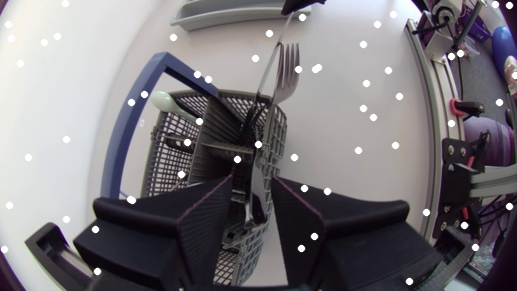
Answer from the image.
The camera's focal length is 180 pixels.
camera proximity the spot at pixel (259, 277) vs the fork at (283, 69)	fork at (283, 69)
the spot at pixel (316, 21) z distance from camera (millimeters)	333
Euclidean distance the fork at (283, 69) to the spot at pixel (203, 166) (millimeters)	139
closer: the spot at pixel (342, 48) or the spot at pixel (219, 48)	spot at pixel (342, 48)
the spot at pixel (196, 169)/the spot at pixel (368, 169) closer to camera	spot at pixel (196, 169)
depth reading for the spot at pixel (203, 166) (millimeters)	206
